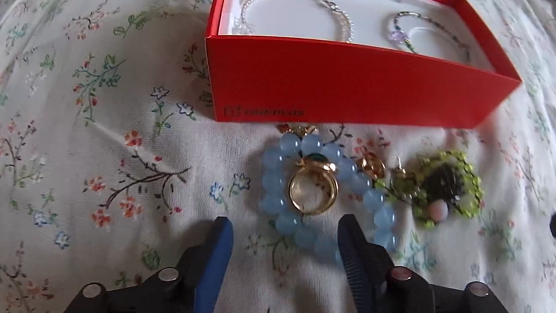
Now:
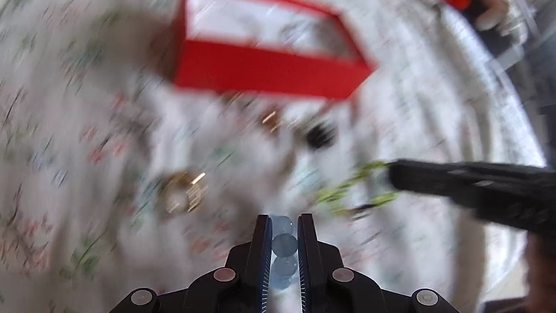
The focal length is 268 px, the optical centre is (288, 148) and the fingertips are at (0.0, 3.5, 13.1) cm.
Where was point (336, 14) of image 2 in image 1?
out of view
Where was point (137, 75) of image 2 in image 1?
[158, 102]
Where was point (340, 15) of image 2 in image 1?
[461, 1]
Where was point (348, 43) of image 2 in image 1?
[478, 39]
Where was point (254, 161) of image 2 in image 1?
[334, 235]
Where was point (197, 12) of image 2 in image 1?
out of view
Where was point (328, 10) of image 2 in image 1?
out of view
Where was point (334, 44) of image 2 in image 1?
[459, 39]
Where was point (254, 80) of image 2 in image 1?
[337, 101]
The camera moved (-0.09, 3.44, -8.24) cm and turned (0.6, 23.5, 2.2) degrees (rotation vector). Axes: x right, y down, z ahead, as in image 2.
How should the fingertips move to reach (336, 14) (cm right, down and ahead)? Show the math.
Match in image 1: out of view, so can't triangulate
Depth by eye ≈ 27.2 cm
Right of the camera ≈ 5.5 cm
Down from the camera ≈ -15.2 cm
Offset = (right, down, depth) - fingertips = (5.5, -15.2, 27.2) - (0.0, 3.5, 13.1) = (5.5, -18.7, 14.1) cm
Would the fingertips close on that exact spot? no
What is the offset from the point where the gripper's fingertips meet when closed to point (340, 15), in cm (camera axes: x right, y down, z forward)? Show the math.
Match in image 1: (461, 1)
Lens distortion: too large to triangulate
Depth by eye ≈ 27.4 cm
Right of the camera ≈ 5.9 cm
Down from the camera ≈ -15.2 cm
Offset = (right, down, depth) - fingertips = (5.9, -15.2, 27.4) - (0.0, 3.5, 13.1) = (5.9, -18.7, 14.3) cm
Would the fingertips close on that exact spot? no
